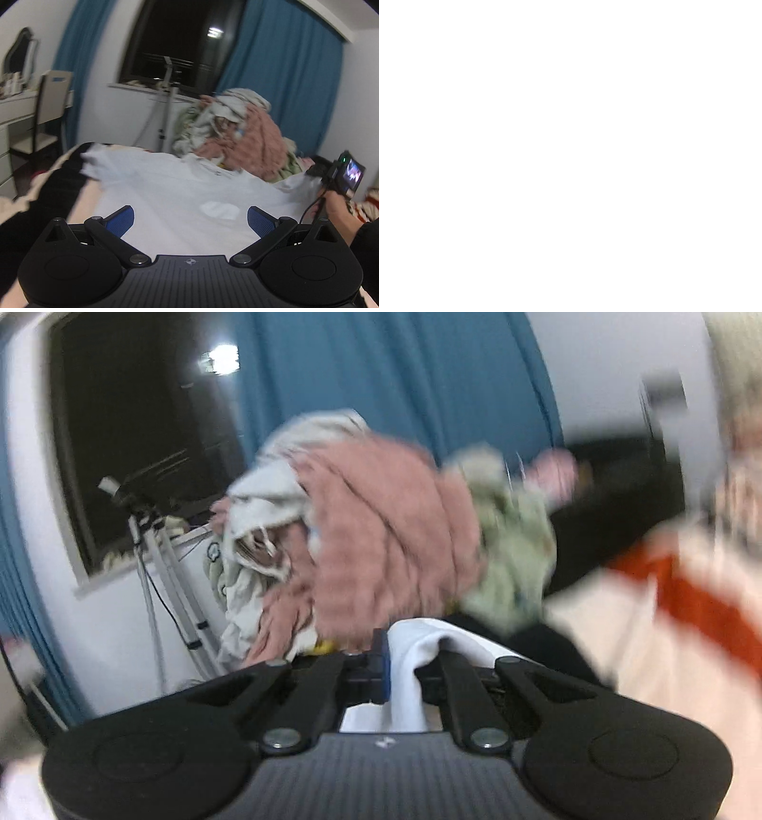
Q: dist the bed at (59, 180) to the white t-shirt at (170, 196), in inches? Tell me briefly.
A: Estimated: 10.6 inches.
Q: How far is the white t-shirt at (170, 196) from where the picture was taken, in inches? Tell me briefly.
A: About 16.7 inches.
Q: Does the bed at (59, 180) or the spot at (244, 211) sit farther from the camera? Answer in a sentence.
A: The spot at (244, 211) is the more distant one.
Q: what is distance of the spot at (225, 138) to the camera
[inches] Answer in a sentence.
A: Its depth is about 47.4 inches.
